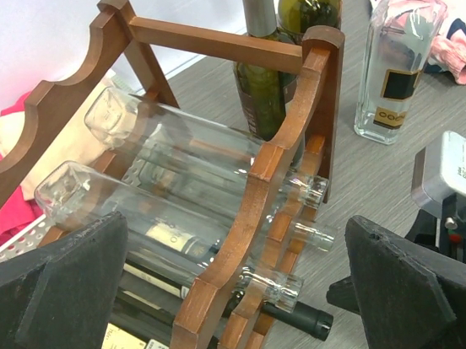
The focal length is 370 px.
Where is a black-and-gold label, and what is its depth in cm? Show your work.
Location: (401, 80)
Edge pixels: (384, 80), (415, 87)
Span in pixels = √((415 - 384)² + (87 - 80)²) = 32 px
Actual span ≈ 3.5 cm
Depth = focal length × actual span / span in pixels = 370 × 3.5 / 32 = 40.5 cm
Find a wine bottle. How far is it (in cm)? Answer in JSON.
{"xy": [182, 250], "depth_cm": 31.4}
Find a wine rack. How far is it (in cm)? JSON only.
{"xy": [126, 34], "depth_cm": 35.6}
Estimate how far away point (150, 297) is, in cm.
39.3
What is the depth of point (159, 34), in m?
0.343
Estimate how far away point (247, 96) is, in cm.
40.0
